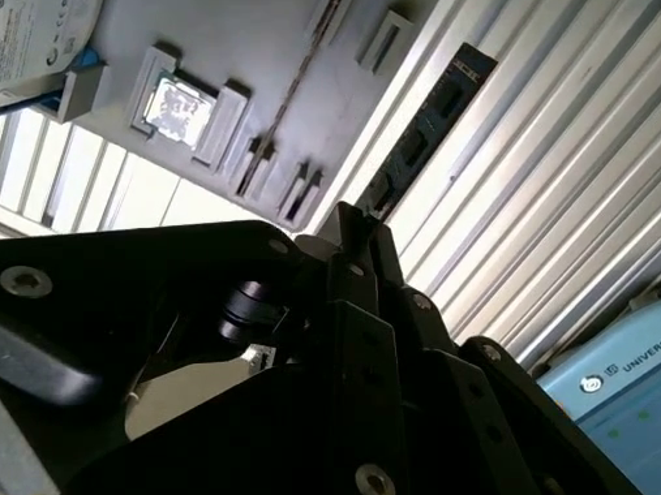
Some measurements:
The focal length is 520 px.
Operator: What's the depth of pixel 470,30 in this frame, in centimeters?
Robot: Roughly 30.8 cm.
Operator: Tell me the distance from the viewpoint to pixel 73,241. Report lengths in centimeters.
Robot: I'd estimate 8.4 cm.
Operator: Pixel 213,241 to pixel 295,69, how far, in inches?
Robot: That's roughly 9.4 in.
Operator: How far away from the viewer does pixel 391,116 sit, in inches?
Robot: 13.1 in from the camera.
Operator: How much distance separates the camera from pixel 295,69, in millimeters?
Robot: Pixel 295,69 sits about 316 mm away.
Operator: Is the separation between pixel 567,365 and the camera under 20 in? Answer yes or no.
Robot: yes
